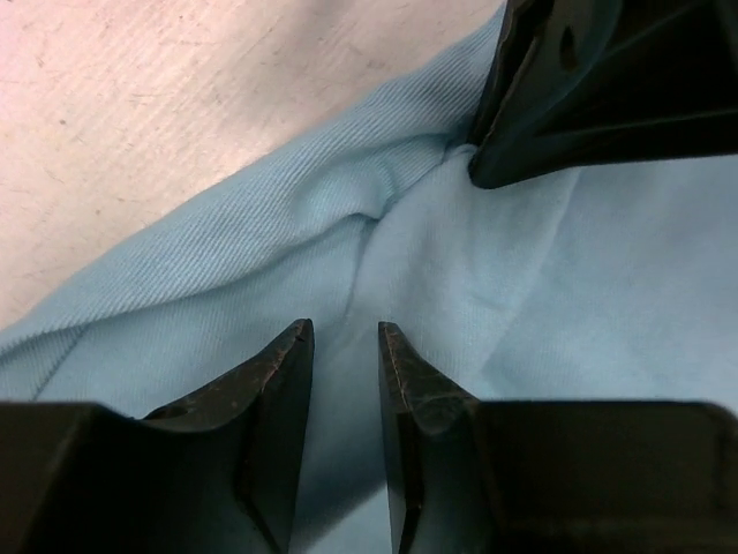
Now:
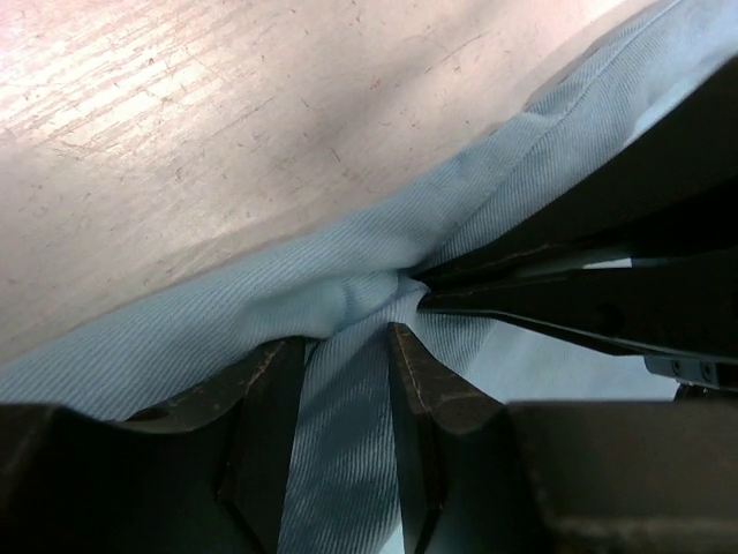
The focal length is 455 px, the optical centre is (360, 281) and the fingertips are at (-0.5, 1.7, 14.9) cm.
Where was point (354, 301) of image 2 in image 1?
[395, 173]
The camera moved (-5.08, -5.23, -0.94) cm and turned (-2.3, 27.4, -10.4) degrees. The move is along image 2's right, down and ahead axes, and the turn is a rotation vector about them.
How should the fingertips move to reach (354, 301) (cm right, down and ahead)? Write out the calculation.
In image 1: (395, 173)
Lens distortion: small
With the camera's turn undone = (395, 173) rotated by (2.3, -27.4, 10.4) degrees = (191, 132)
Shift in y = 132 - 301 = -169 px
Pixels from centre = 132 - 281 = -149 px
Depth = (focal length · move down - pixels from centre · move ahead) / shift = (455 · (-5.23) - (-149) · (-0.94)) / (-169) = (-2379.65 - 140.06) / (-169) = -2519.71 / (-169) = 14.9 cm
Right of the camera = (x - centre x) · depth / focal length = (354 - 360) · 14.9 / 455 = -0.2 cm
Down from the camera = (y - centre y) · depth / focal length = (301 - 281) · 14.9 / 455 = 0.7 cm
From the fingertips = (right, down, depth) - fingertips = (-0.2, 0.7, 14.9) - (-0.5, 1.7, 14.9) = (0.3, -1.0, 0.0) cm
Would the fingertips close on that exact spot? maybe
